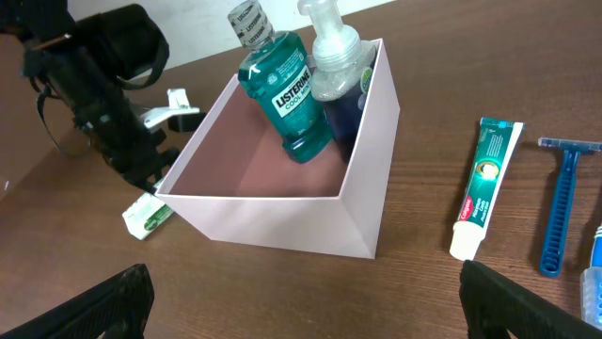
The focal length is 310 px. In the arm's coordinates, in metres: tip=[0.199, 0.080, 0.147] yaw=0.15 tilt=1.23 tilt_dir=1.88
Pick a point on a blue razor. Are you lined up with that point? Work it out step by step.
Blue razor: pixel (574, 147)
Spot straight below the gripper: below the image
Offset right in the image ≈ 0.168 m
Offset up in the image ≈ 0.134 m
Image right, in the arm's axes = (cos(yaw), sin(yaw)) = (cos(0.15), sin(0.15)) = (0.989, 0.149)
Image up, in the arm's axes = (-sin(yaw), cos(yaw)) = (-0.149, 0.989)
Move = offset right × image right + offset up × image up = 0.168 × (0.989, 0.149) + 0.134 × (-0.149, 0.989) = (0.146, 0.158) m
New position = tip + move = (0.199, 0.080) + (0.146, 0.158) = (0.345, 0.238) m
Length of the move = √(0.146² + 0.158²) = 0.215 m
Lined up (within 0.02 m)? 0.215 ≥ 0.02, so no
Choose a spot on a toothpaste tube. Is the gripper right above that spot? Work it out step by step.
Toothpaste tube: pixel (500, 132)
Spot straight below the gripper: below the image
Offset right in the image ≈ 0.133 m
Offset up in the image ≈ 0.173 m
Image right, in the arm's axes = (cos(yaw), sin(yaw)) = (cos(0.15), sin(0.15)) = (0.989, 0.149)
Image up, in the arm's axes = (-sin(yaw), cos(yaw)) = (-0.149, 0.989)
Move = offset right × image right + offset up × image up = 0.133 × (0.989, 0.149) + 0.173 × (-0.149, 0.989) = (0.106, 0.191) m
New position = tip + move = (0.199, 0.080) + (0.106, 0.191) = (0.305, 0.271) m
Length of the move = √(0.106² + 0.191²) = 0.218 m
Lined up (within 0.02 m)? 0.218 ≥ 0.02, so no
